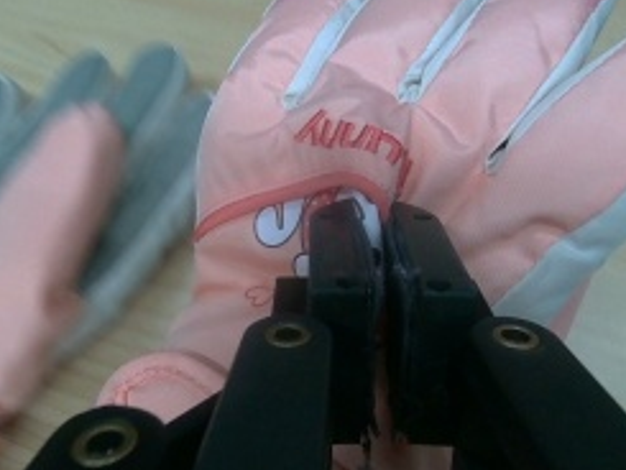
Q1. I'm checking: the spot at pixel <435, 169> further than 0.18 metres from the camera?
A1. No.

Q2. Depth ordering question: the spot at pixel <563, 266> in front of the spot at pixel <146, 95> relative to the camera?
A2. Yes.

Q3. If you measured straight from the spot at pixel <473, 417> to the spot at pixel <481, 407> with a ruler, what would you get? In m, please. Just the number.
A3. 0.005

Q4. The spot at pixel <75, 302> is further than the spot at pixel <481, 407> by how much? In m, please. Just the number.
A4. 0.109

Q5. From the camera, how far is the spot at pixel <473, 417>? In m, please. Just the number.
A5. 0.072

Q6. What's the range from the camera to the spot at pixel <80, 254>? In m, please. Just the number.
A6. 0.176

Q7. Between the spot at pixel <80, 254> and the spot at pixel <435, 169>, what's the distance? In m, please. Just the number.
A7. 0.114

